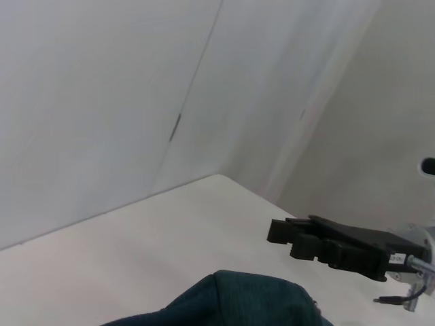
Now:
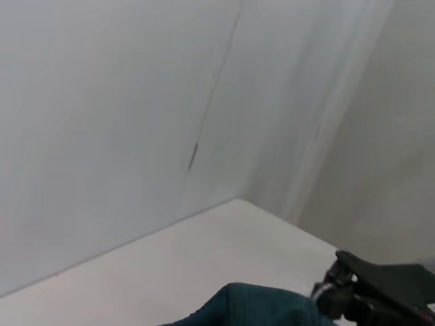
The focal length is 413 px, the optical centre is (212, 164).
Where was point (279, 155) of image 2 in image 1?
[263, 133]
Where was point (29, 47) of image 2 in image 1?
out of view
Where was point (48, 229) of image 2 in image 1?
[16, 197]
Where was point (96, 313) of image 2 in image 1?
[64, 285]
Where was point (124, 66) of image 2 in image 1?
[104, 27]
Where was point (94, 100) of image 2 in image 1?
[70, 62]
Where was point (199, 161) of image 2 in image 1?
[181, 134]
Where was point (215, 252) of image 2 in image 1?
[192, 227]
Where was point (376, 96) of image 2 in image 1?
[365, 79]
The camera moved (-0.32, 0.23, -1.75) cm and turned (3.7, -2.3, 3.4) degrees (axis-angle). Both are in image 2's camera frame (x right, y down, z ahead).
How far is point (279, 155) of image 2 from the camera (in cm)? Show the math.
In image 1: (263, 133)
Lens distortion: small
With the camera's turn undone = (263, 133) rotated by (-3.7, 2.3, -3.4) degrees = (279, 156)
Disparity in y = 156 - 155 = 1 px, too small to triangulate
Estimated depth ≈ 100.8 cm
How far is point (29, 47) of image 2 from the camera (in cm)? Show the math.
In image 1: out of view, so can't triangulate
Estimated depth ≈ 32.1 cm
